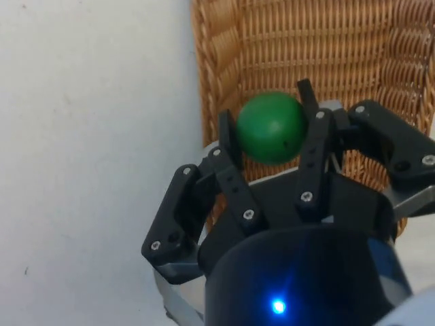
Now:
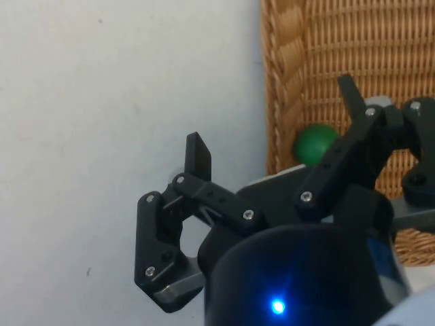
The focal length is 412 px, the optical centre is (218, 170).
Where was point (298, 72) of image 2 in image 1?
[233, 62]
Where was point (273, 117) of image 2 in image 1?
[207, 109]
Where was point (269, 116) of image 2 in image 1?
[204, 109]
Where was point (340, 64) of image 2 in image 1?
[276, 54]
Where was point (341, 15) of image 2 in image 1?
[276, 4]
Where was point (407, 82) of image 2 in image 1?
[342, 71]
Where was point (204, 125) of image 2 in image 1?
[141, 116]
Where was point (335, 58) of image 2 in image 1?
[271, 47]
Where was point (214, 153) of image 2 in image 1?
[153, 145]
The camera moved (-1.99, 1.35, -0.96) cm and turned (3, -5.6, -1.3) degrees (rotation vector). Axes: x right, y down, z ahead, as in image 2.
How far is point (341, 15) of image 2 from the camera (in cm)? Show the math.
In image 1: (276, 4)
Lens distortion: small
With the camera's turn undone = (276, 4) rotated by (-3, 5.6, 1.3) degrees = (320, 28)
Shift in x = 320 - 341 = -21 px
Pixels from centre = 320 - 218 = 102 px
Depth = (focal length * move right - pixels from centre * move ahead) / shift = (412 * (-1.99) - 102 * (-0.96)) / (-21) = (-819.88 - (-97.92)) / (-21) = -721.96 / (-21) = 34.4 cm
